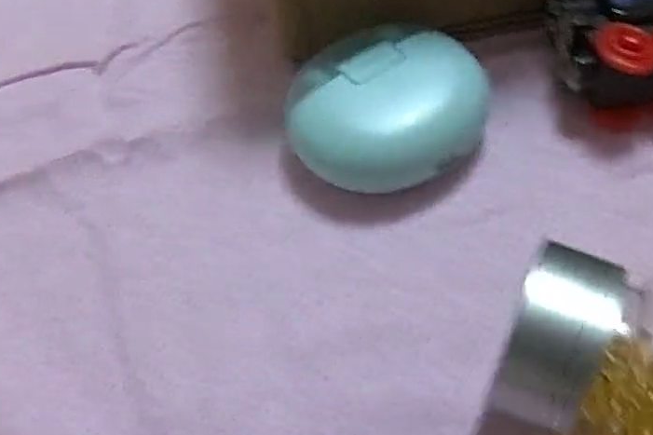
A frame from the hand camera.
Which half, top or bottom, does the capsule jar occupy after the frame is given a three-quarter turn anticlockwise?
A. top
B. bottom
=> B.
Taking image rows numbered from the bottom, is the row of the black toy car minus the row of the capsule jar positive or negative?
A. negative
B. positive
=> B.
